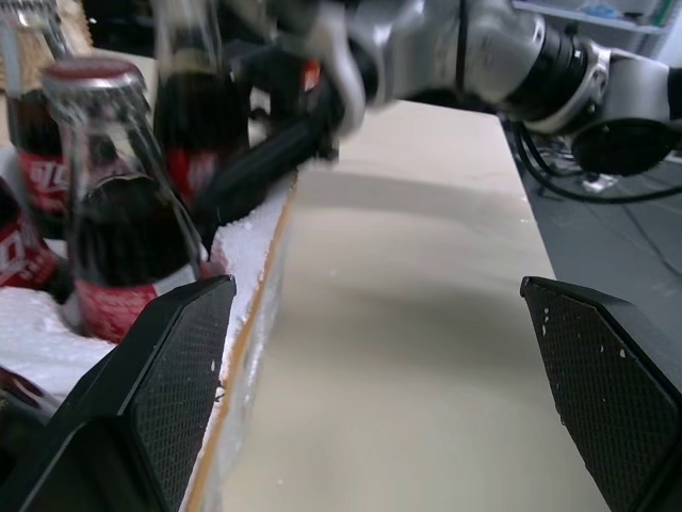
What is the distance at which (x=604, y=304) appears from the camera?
7.3 cm

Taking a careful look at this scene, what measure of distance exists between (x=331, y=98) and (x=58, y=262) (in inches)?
6.03

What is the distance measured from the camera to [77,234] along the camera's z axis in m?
0.15

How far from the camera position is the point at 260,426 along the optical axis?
0.23 m

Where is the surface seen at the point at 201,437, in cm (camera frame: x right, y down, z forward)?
(-2.6, 3.4, 7.8)

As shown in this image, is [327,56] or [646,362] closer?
[646,362]

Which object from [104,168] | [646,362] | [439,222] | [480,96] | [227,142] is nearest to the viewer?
[646,362]

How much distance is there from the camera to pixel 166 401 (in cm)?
6.5

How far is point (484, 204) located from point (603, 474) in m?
0.41

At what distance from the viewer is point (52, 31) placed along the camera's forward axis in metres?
0.20

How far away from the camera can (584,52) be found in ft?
0.87

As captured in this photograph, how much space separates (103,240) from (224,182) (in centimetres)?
6.6

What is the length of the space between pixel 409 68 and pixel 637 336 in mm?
219

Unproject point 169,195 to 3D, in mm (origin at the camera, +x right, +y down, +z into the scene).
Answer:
(-65, -24, 158)

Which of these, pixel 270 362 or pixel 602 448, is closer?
pixel 602 448

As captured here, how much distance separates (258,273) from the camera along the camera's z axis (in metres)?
0.18

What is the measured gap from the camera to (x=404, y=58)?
0.785ft

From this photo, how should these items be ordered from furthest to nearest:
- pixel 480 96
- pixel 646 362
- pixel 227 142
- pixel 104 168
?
1. pixel 480 96
2. pixel 227 142
3. pixel 104 168
4. pixel 646 362

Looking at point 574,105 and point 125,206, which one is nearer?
point 125,206

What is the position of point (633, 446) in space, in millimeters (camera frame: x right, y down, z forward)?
(45, 29, 64)

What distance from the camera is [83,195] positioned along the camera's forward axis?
0.464 ft

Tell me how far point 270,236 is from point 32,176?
0.444 feet
